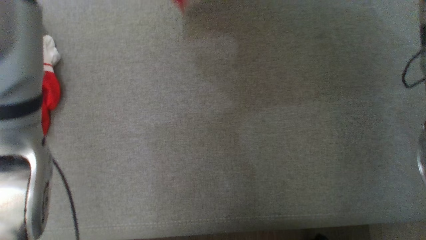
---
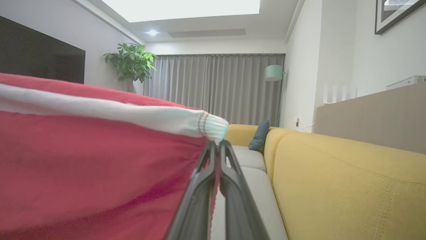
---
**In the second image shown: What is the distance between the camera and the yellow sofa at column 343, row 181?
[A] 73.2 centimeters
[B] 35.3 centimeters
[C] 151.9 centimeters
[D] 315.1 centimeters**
[B] 35.3 centimeters

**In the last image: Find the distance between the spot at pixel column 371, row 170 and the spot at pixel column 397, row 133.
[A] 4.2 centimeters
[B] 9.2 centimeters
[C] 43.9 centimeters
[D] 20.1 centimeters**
[C] 43.9 centimeters

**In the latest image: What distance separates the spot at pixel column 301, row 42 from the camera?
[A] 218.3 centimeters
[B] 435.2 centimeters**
[A] 218.3 centimeters

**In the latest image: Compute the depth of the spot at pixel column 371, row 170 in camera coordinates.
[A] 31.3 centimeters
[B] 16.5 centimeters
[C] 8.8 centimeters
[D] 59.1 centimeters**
[A] 31.3 centimeters

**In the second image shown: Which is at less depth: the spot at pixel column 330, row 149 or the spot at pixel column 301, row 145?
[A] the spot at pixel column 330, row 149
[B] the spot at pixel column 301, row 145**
[A] the spot at pixel column 330, row 149

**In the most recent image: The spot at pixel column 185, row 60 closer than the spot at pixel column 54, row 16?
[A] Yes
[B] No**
[B] No

